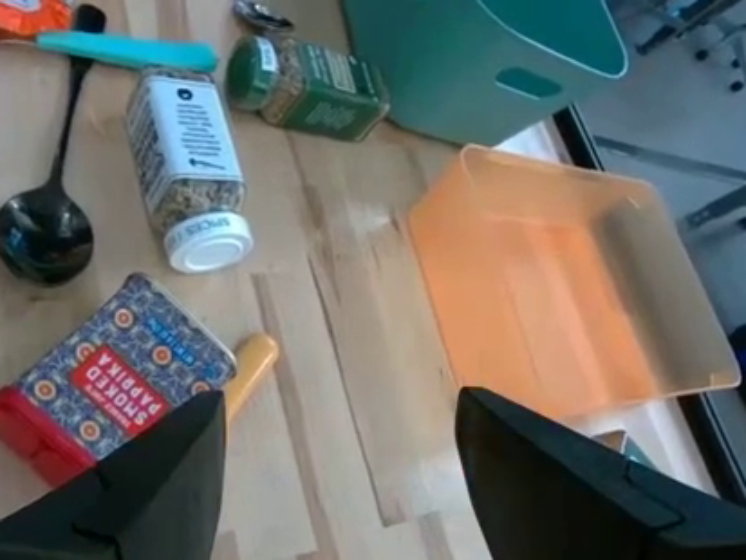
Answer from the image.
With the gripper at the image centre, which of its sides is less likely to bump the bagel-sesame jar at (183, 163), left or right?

right

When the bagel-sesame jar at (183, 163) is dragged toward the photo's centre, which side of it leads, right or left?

right

